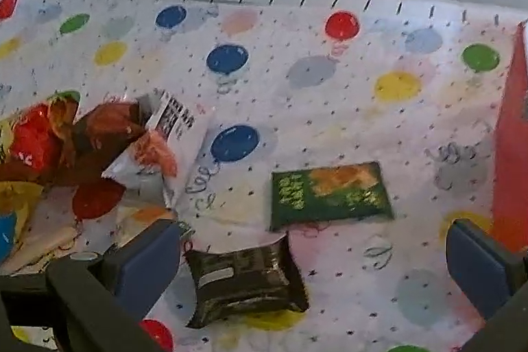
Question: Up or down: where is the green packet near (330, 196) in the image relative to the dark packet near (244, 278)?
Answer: up

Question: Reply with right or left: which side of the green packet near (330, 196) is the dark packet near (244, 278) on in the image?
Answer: left

